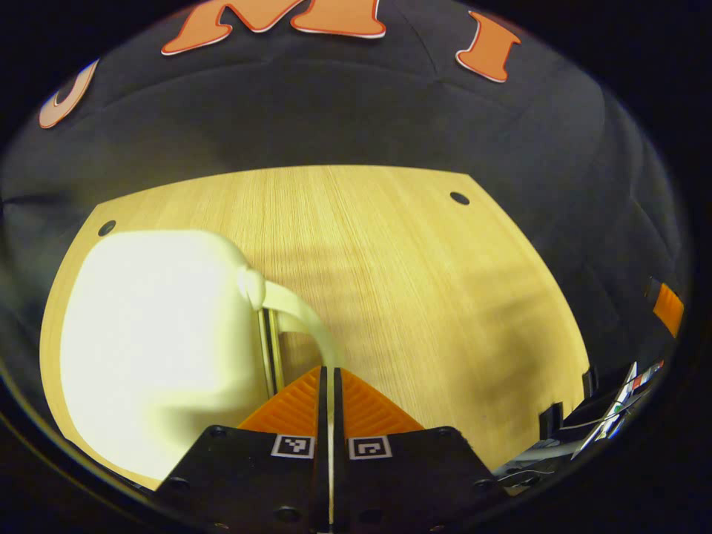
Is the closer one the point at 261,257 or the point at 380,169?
the point at 261,257

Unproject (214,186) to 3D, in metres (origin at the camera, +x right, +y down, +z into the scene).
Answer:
(-0.330, -0.222, 0.463)

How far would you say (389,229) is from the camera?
0.442 metres

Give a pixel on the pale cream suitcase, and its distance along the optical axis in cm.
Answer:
[154,334], 11.5 cm

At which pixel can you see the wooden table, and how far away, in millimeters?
[421,282], 376 millimeters

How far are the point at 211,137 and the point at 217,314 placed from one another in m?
0.453

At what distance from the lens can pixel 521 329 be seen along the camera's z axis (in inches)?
13.70

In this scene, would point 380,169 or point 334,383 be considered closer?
point 334,383

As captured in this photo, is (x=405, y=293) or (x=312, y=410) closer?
(x=312, y=410)

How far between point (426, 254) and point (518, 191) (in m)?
0.585

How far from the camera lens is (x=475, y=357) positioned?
30.5 centimetres

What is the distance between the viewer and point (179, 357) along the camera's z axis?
0.114m

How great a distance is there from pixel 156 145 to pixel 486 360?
78.8 centimetres

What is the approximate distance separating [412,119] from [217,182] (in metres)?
0.489

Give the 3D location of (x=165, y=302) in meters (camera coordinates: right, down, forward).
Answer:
(-0.134, 0.028, 0.127)

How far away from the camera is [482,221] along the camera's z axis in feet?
1.712

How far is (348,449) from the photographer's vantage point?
6.3cm

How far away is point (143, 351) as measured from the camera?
0.105m

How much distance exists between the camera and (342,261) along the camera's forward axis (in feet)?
1.238
